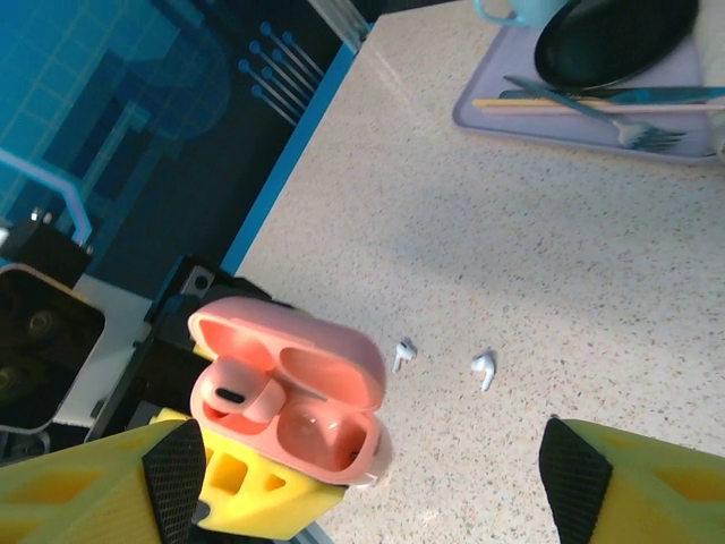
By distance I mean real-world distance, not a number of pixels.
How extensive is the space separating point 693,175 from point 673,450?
39.4 centimetres

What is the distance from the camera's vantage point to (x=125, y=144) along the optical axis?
644 mm

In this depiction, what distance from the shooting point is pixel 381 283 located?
53.3cm

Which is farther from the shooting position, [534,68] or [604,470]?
[534,68]

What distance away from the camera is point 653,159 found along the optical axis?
395mm

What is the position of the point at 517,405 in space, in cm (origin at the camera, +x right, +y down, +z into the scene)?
(13.3, 11.2, 38.4)

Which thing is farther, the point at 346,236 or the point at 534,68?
the point at 346,236

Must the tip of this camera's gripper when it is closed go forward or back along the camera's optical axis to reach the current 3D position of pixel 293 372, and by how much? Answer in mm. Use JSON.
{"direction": "forward", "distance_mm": 25}

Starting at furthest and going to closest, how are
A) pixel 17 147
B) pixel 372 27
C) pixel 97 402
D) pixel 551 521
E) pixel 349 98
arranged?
pixel 372 27
pixel 349 98
pixel 17 147
pixel 551 521
pixel 97 402

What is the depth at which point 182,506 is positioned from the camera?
0.08 meters

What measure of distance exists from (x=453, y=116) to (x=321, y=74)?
38.2cm

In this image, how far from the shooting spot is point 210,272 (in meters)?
0.19

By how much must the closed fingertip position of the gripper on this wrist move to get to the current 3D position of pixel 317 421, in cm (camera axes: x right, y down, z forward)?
(-1.4, 0.5, 2.8)

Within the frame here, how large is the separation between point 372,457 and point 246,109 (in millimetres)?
748

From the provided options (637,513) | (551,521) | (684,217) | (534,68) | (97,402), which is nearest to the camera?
(637,513)

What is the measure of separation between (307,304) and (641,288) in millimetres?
384

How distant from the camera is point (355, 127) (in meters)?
0.69

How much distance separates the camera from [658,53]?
1.343ft

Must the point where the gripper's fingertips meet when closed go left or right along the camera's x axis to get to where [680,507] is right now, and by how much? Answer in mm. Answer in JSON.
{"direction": "right", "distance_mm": 39}

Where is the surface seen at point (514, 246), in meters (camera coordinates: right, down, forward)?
(0.152, -0.030, 0.446)

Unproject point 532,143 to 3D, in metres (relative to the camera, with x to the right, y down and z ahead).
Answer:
(0.184, -0.145, 0.481)

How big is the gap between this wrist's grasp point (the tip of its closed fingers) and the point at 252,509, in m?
0.05

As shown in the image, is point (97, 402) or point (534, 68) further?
point (534, 68)

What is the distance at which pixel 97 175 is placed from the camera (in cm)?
63.1

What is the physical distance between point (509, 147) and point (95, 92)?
0.55 metres

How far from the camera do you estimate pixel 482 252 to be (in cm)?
46.7

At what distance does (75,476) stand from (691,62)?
1.752 ft
